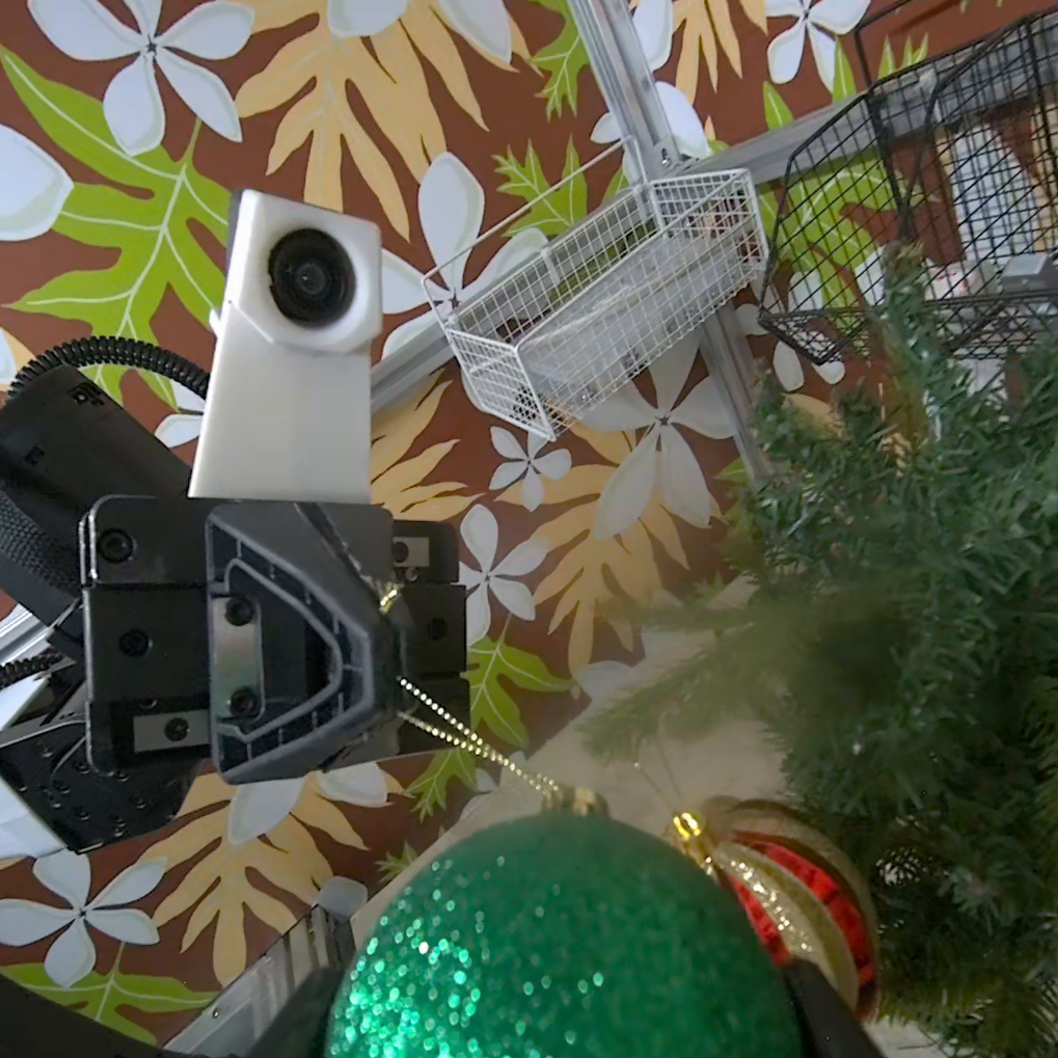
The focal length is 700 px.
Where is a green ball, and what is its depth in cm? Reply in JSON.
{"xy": [565, 1047], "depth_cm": 6.5}
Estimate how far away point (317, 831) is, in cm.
76.8
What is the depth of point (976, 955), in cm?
23.4
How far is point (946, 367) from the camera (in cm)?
22.1
